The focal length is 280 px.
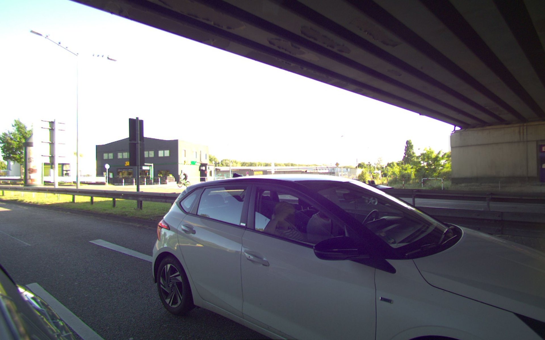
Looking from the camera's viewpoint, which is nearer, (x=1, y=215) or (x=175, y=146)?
(x=1, y=215)

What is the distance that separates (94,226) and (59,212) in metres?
5.12

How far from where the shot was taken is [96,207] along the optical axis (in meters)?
11.6

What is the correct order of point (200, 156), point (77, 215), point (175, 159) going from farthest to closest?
point (200, 156) > point (175, 159) > point (77, 215)

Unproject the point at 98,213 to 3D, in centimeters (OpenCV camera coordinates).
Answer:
(-616, 155, 1026)

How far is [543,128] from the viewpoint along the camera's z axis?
18.3 metres

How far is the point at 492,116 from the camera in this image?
59.9ft

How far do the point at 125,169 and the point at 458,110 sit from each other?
50309 millimetres

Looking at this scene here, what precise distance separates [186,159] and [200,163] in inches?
172

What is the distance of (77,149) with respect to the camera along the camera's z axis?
19143 mm

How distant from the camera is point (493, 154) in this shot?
19.8 metres

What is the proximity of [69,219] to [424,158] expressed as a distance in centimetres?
5304

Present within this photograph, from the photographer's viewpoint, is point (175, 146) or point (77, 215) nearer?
point (77, 215)

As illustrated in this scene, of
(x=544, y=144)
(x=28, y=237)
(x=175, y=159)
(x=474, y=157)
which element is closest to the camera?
(x=28, y=237)

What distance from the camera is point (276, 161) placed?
24.2 metres

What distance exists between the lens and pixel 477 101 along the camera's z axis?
1448 cm

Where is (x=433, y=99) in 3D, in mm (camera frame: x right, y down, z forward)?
(8910, -3669, 15265)

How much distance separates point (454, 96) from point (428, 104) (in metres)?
1.38

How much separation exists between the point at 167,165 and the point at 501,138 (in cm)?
4396

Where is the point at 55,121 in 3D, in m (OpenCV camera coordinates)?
(-15.72, -3.45, 20.95)

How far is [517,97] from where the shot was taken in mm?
13970

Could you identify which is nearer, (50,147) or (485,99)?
(485,99)

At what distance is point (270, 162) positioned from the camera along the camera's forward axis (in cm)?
2315
